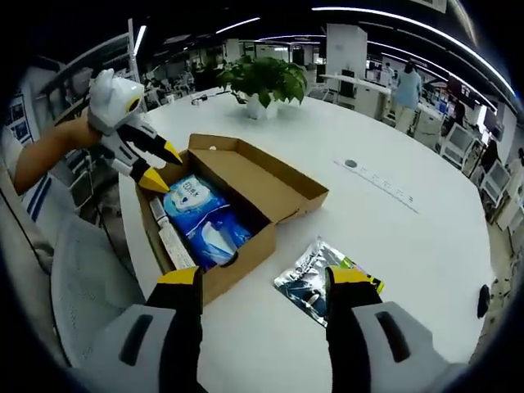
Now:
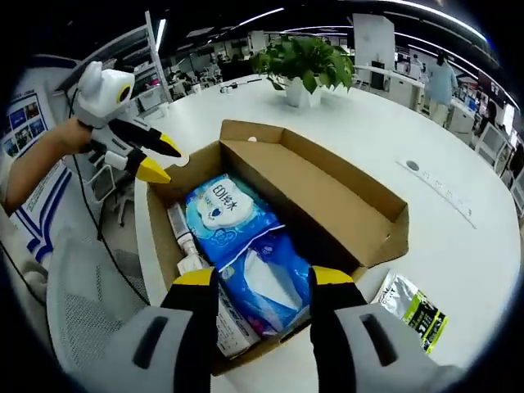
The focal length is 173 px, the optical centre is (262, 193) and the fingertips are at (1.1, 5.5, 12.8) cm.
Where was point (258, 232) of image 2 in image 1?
[212, 209]
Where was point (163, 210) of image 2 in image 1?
[146, 202]
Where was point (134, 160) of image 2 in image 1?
[138, 170]
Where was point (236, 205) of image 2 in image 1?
[198, 193]
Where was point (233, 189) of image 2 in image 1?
[197, 184]
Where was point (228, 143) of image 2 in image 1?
[194, 152]
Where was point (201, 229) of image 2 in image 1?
[174, 212]
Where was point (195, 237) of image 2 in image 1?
[170, 216]
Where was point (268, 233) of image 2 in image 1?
[219, 210]
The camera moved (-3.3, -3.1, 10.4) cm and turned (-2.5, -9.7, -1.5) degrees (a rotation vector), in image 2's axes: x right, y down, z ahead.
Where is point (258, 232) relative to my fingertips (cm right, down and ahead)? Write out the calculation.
In image 1: (212, 209)
Lens distortion: small
Corrected for the turn = (212, 209) rotated by (2.5, 9.7, 1.5) degrees = (242, 200)
Shift in y = 200 - 232 = -32 px
Pixels from centre = 200 - 193 = 7 px
Depth = (focal length * move down - pixels from centre * move ahead) / shift = (173 * (-3.1) - 7 * 10.4) / (-32) = (-536.3 - 72.8) / (-32) = -609.1 / (-32) = 19.0 cm
Right of the camera = (x - centre x) * depth / focal length = (258 - 262) * 19.0 / 173 = -0.4 cm
Down from the camera = (y - centre y) * depth / focal length = (232 - 193) * 19.0 / 173 = 4.3 cm
From the fingertips = (right, down, depth) - fingertips = (-0.4, 4.3, 19.0) - (1.1, 5.5, 12.8) = (-1.5, -1.2, 6.2) cm
If I closed now, would that point be between the fingertips? no
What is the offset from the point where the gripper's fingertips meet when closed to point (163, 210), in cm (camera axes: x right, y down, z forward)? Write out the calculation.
In image 1: (146, 202)
Lens distortion: too large to triangulate
Depth by eye ~ 26.1 cm
Right of the camera ~ -17.1 cm
Down from the camera ~ 2.8 cm
From the fingertips = (right, down, depth) - fingertips = (-17.1, 2.8, 26.1) - (1.1, 5.5, 12.8) = (-18.2, -2.7, 13.3) cm
If I closed now, would that point be between the fingertips? no
